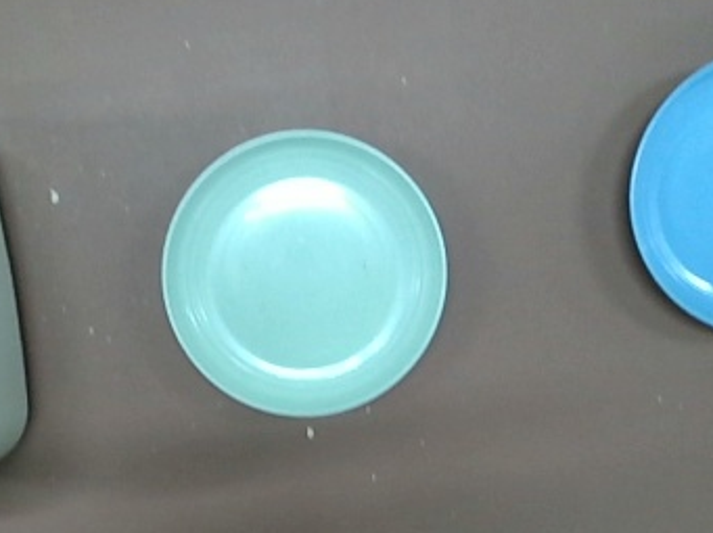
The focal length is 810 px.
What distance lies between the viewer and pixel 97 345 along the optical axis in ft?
1.901

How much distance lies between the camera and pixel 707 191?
595mm

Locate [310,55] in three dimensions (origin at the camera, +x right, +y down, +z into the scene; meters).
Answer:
(-0.034, -0.149, 0.583)

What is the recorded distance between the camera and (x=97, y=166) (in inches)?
22.63

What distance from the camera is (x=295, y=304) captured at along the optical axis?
58.3 centimetres

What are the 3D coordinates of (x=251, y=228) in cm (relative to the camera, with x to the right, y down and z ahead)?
(-7.5, -2.6, 57.7)

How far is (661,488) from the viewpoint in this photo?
0.613 metres

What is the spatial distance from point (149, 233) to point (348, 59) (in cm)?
18.8

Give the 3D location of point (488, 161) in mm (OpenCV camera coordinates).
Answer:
(92, -74, 594)

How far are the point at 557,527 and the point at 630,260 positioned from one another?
205 mm

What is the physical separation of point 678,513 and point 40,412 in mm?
481

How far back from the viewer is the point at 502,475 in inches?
23.78

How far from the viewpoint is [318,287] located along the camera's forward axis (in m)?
0.584

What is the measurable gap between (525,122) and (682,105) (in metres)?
0.105

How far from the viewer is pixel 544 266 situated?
1.965 ft

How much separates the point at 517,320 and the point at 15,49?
1.346ft

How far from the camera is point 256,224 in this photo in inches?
22.74

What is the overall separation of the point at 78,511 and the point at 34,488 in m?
0.037

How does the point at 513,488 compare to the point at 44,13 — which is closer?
the point at 44,13
